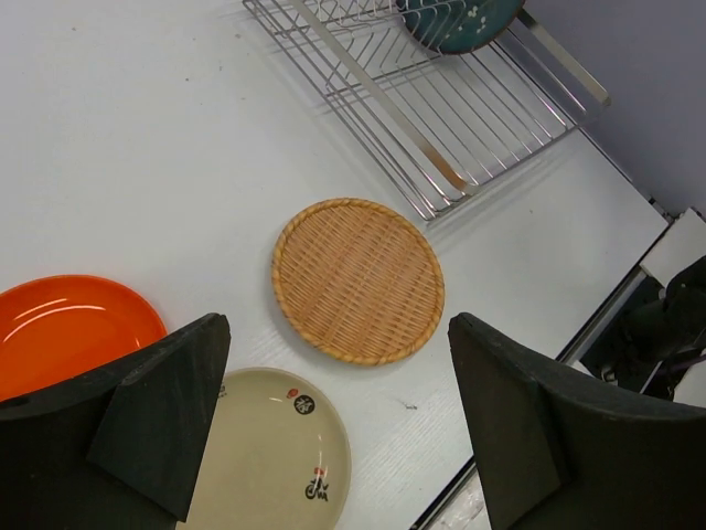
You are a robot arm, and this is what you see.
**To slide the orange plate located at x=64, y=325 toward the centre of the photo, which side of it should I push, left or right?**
left

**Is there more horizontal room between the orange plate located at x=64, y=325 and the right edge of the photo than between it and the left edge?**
yes

